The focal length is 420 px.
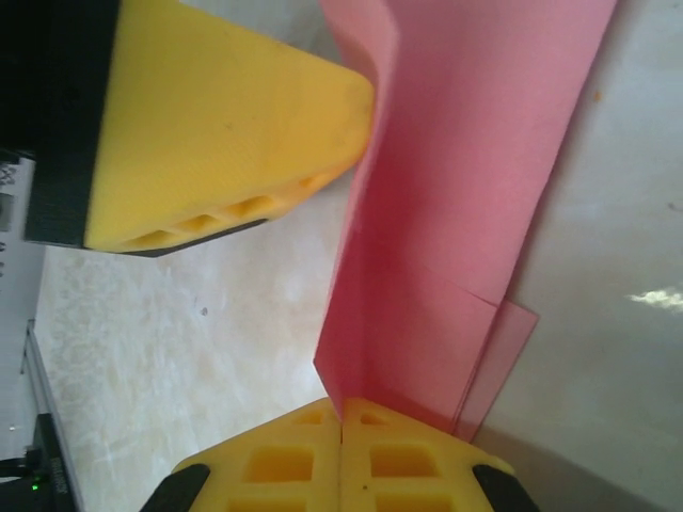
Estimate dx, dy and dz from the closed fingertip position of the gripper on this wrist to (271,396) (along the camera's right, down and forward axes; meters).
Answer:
(-0.022, 0.006, 0.035)

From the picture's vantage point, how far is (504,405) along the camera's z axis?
0.248ft

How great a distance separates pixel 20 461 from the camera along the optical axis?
31.2 cm

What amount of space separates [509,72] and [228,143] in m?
0.05

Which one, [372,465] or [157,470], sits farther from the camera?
[157,470]

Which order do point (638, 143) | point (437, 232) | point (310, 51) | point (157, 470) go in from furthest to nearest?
point (157, 470)
point (310, 51)
point (437, 232)
point (638, 143)

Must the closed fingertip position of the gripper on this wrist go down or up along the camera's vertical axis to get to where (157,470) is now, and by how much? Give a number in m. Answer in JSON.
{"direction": "down", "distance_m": 0.060}

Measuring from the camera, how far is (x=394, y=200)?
3.70 inches

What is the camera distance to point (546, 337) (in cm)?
7.1

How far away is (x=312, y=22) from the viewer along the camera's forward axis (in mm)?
130

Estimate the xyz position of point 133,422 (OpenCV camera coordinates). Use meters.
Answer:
(-0.108, 0.084, 0.216)

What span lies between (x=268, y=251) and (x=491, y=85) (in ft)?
0.27

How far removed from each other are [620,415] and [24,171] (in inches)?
23.73

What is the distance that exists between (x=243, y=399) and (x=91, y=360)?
206mm

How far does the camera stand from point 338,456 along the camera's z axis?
2.59 inches

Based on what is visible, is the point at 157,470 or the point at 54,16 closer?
the point at 54,16

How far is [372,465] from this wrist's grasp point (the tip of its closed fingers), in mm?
24

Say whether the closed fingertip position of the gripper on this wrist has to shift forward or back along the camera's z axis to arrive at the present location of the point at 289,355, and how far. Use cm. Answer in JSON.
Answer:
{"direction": "forward", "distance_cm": 3.0}

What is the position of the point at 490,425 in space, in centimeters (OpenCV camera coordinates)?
(2.7, 3.0, 7.7)

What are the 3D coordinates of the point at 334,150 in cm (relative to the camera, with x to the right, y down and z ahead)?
(-0.1, -1.9, 7.1)

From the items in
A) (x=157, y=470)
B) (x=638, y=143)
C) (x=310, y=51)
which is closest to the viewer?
(x=638, y=143)

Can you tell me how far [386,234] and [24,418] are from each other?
568 millimetres

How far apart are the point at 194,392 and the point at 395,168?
0.12 m

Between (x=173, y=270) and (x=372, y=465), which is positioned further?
(x=173, y=270)

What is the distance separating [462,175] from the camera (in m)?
0.08

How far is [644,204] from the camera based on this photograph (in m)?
0.06

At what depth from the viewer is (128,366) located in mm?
229
